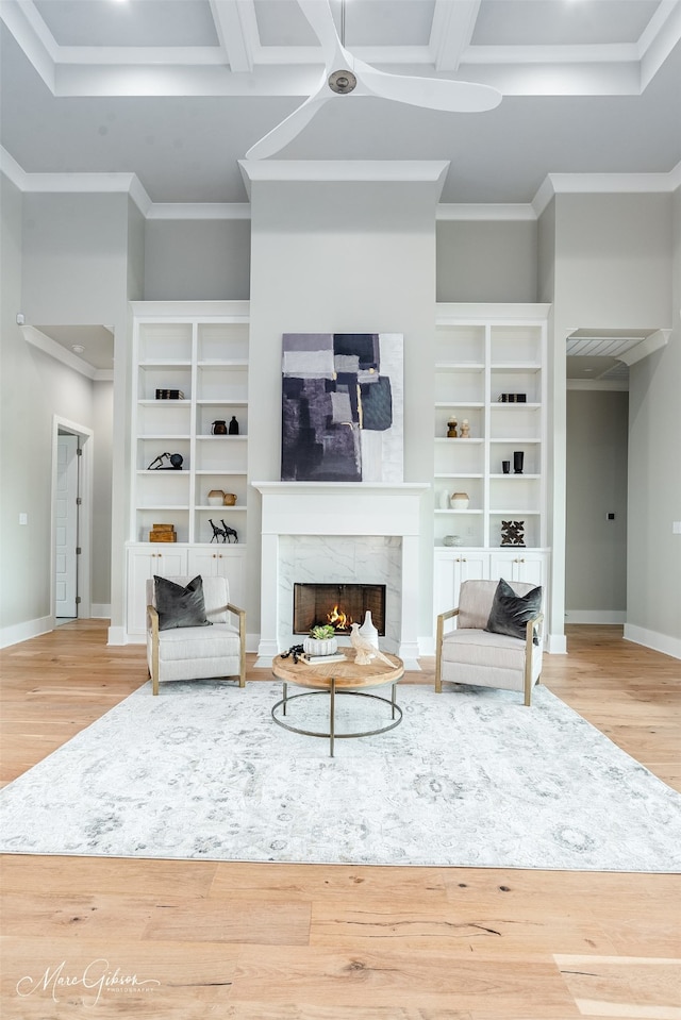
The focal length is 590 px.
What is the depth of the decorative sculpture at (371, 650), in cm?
354.7
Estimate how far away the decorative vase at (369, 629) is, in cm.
378.7
